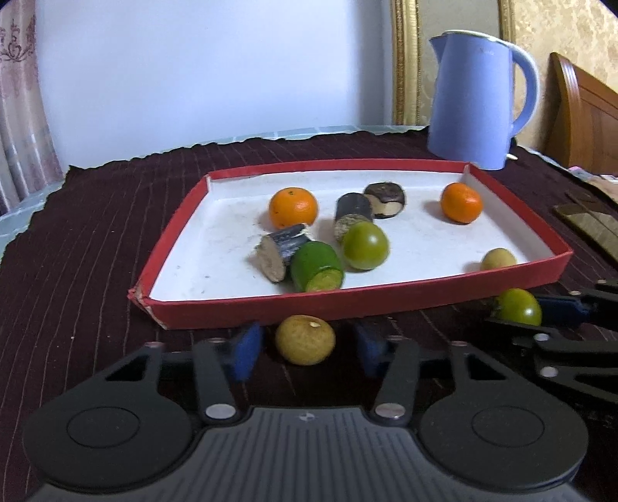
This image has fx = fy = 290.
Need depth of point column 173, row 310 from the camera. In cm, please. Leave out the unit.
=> 15.1
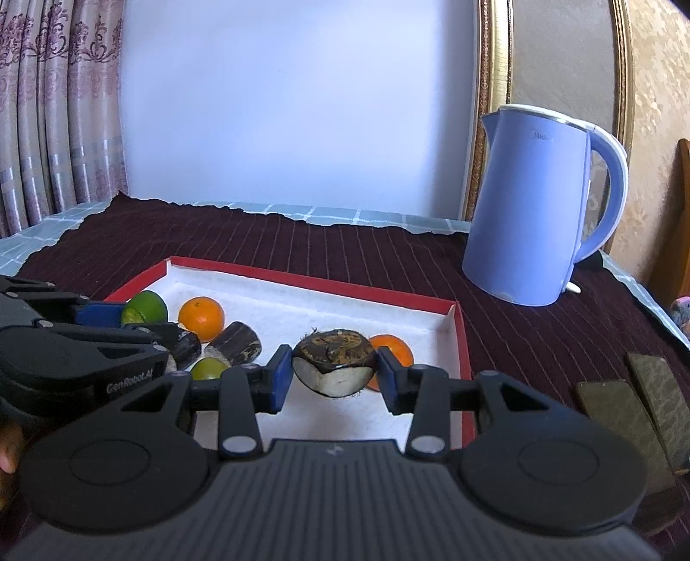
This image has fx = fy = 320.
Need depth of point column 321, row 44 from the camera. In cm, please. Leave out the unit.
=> 68.9
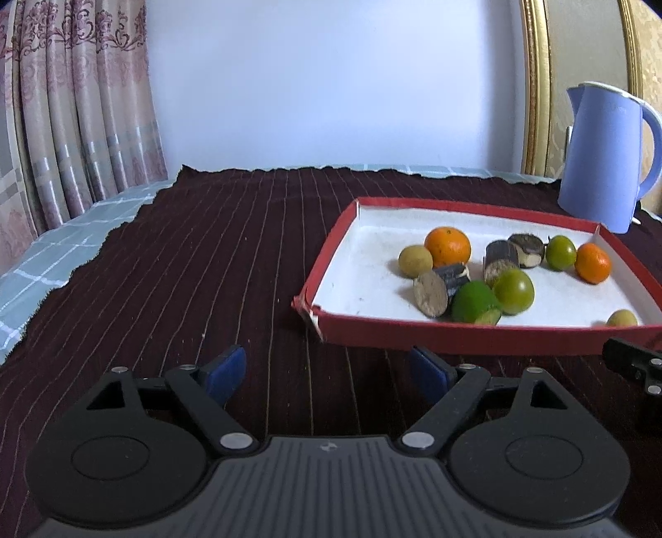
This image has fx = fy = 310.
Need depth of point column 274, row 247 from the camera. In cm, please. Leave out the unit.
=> 32.2
